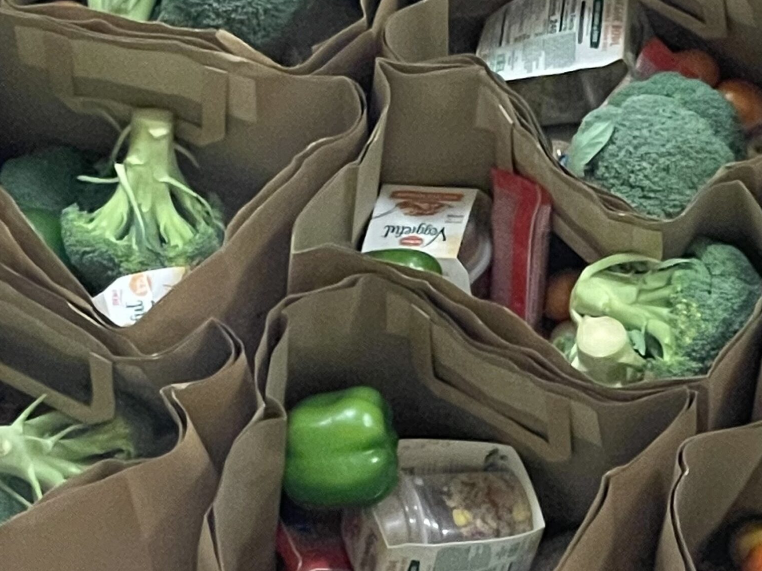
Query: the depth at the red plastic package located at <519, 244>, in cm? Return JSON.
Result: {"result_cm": 185}
